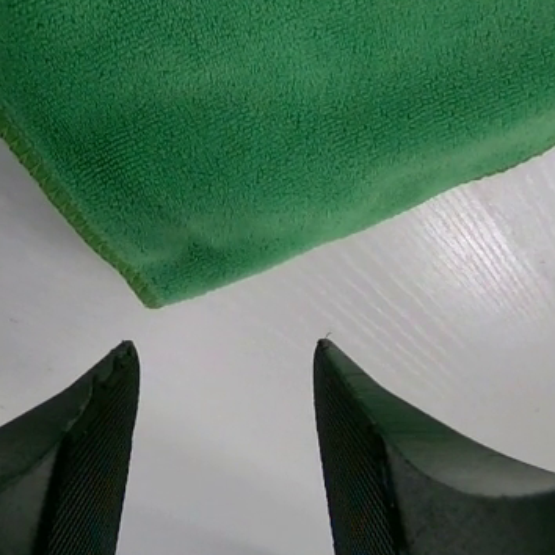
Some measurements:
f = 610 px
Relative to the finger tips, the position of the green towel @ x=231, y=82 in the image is higher.
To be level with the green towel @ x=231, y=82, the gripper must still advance 4.9 centimeters.
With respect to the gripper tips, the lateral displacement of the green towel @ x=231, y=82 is 0.2 centimeters right.
